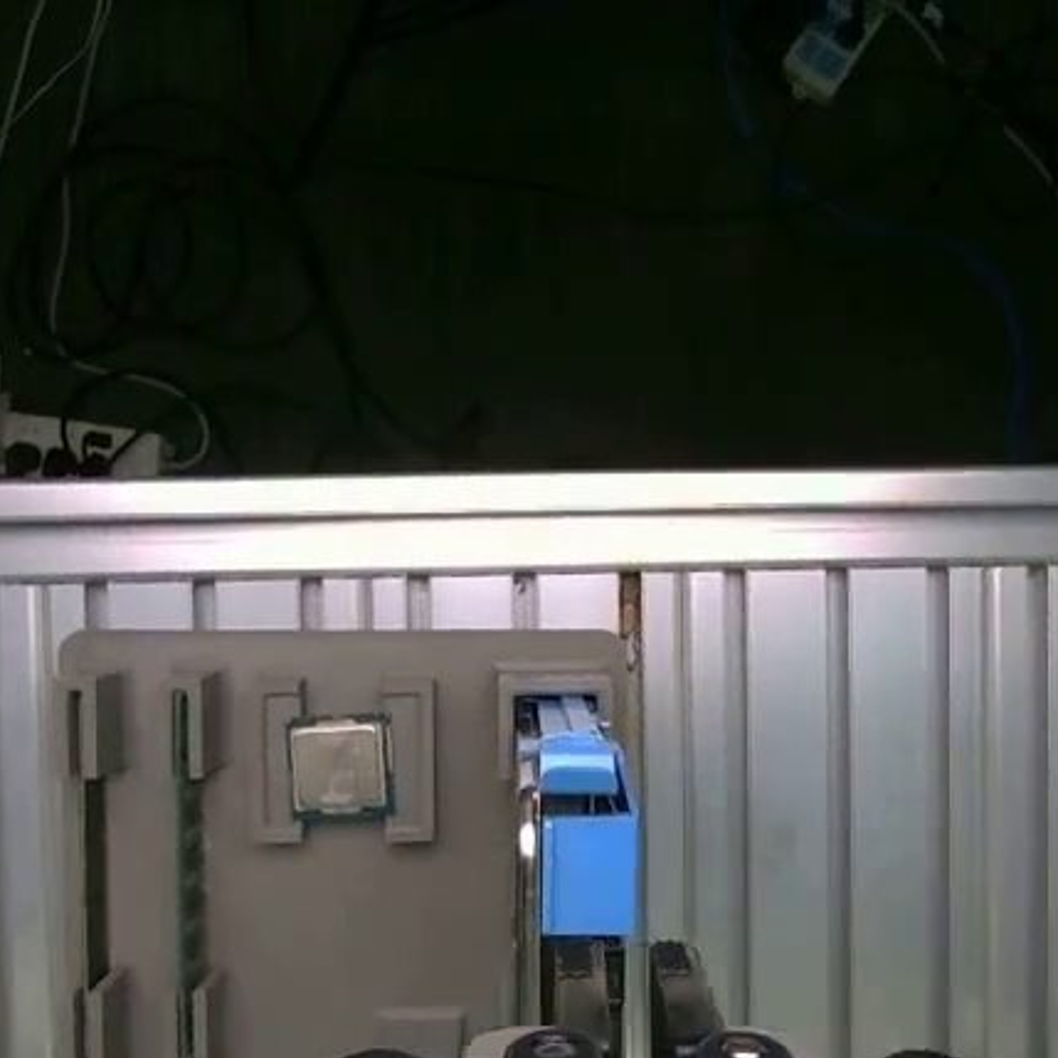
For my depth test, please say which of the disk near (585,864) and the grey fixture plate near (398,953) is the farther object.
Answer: grey fixture plate
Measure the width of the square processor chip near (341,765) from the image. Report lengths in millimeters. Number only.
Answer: 35
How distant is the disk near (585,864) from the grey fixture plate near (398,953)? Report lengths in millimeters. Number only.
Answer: 179
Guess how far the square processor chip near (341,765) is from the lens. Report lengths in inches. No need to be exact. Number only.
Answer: 14
